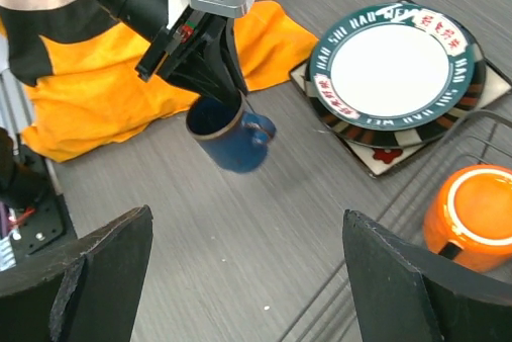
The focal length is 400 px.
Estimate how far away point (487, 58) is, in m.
0.52
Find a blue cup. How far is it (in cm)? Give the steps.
Location: (235, 137)
Edges: (195, 102), (264, 159)
Span in pixels = sqrt((264 - 195)^2 + (159 - 102)^2) = 89 px
Physical span ≈ 8.9 cm
Depth = focal length * physical span / span in pixels = 400 * 8.9 / 89 = 40.0 cm
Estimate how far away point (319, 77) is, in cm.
53.0
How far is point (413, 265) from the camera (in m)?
0.09
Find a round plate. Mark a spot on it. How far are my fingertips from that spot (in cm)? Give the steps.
Where the fingertips would meet: at (244, 219), depth ≈ 14.9 cm
Round plate: at (393, 66), depth ≈ 52.4 cm
Forward = object depth - fingertip depth = 52.4 - 14.9 = 37.5 cm
Right of the fingertips ≈ 19.1 cm
Down from the fingertips ≈ -15.8 cm
Straight-line distance = sqrt(forward^2 + right^2 + down^2) = sqrt(37.5^2 + 19.1^2 + (-15.8)^2) = 45.0 cm
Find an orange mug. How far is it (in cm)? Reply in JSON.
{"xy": [485, 215], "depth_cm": 34.0}
